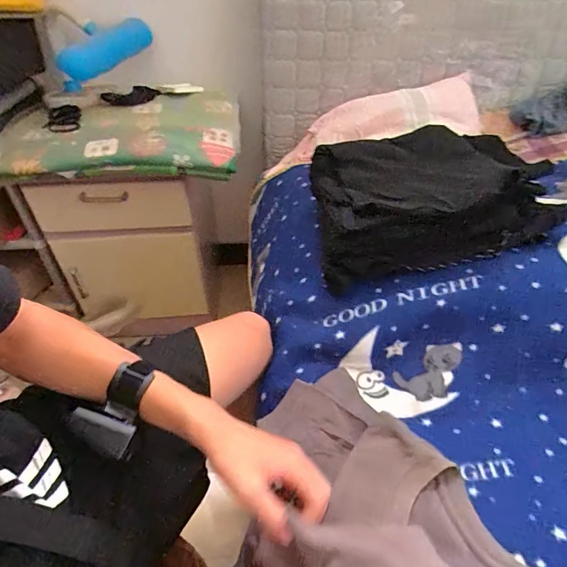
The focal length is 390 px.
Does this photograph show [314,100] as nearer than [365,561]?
No

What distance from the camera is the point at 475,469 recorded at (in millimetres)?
504

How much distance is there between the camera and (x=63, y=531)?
36.4 cm

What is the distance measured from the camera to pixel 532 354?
0.584 meters

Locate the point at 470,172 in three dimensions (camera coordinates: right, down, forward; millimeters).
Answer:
(318, -189, 664)

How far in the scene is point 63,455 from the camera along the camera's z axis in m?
0.404

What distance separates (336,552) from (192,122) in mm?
954

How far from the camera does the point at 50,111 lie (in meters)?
1.000

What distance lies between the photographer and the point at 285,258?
0.797 m

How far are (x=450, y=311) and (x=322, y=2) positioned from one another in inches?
37.22

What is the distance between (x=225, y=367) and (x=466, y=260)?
1.382 ft

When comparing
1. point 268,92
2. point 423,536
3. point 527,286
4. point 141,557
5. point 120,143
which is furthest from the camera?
point 268,92

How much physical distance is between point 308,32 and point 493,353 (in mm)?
978

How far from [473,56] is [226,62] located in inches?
30.03

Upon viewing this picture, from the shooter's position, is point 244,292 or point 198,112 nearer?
point 198,112

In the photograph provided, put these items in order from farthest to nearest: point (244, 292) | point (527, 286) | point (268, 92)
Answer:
point (244, 292) > point (268, 92) > point (527, 286)

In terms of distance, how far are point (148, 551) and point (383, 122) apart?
102.9 cm

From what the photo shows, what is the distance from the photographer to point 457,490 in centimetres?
42.3

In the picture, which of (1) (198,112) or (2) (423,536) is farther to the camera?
(1) (198,112)

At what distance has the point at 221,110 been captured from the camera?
3.336 feet

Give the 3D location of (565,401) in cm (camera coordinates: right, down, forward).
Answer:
(40.4, 16.9, 56.7)

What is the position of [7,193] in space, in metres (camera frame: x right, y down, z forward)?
(-0.750, -0.246, 1.062)

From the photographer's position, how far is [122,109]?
3.281ft
